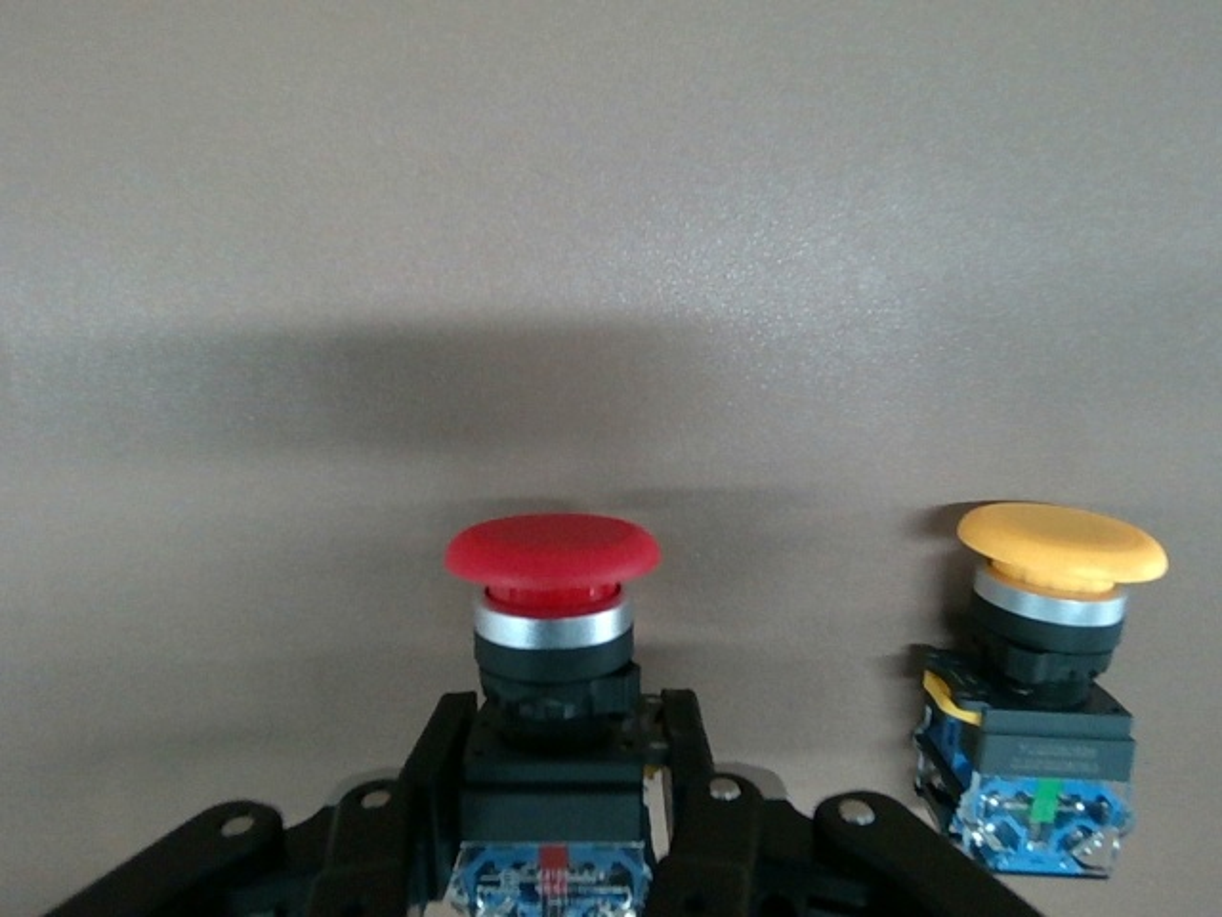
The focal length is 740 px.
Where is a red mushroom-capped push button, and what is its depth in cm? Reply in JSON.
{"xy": [548, 564], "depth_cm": 12.6}
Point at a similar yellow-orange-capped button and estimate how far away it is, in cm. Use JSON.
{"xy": [1075, 553], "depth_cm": 14.5}
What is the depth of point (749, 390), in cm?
16.8
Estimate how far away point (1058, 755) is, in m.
0.15
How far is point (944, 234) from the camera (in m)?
0.16
